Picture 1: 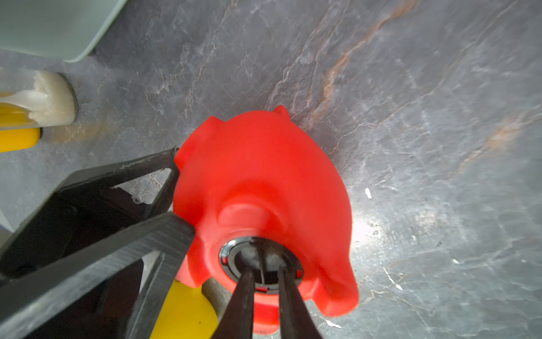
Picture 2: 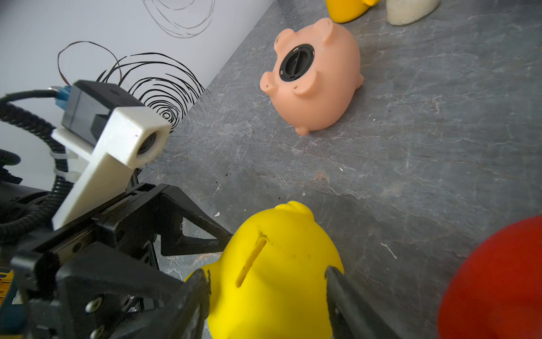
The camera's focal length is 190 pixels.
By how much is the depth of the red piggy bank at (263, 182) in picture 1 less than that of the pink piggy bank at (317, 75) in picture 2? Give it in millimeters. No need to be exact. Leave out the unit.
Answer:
100
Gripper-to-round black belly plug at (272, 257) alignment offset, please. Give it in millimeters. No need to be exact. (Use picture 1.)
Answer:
right 3 / up 12
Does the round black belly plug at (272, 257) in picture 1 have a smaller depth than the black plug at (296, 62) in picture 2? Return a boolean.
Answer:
true
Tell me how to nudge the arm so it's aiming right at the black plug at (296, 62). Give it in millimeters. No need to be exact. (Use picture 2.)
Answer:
right 34 / up 93
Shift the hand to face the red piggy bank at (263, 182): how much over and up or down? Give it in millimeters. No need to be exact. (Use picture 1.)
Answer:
left 1 / up 45
